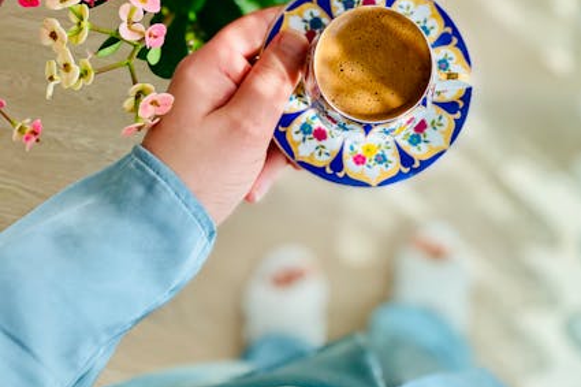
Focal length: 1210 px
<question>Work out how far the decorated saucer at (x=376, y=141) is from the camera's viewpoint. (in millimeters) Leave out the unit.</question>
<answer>692</answer>
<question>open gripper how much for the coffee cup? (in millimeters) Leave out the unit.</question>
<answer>69</answer>
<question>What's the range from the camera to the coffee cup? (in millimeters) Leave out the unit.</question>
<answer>686</answer>
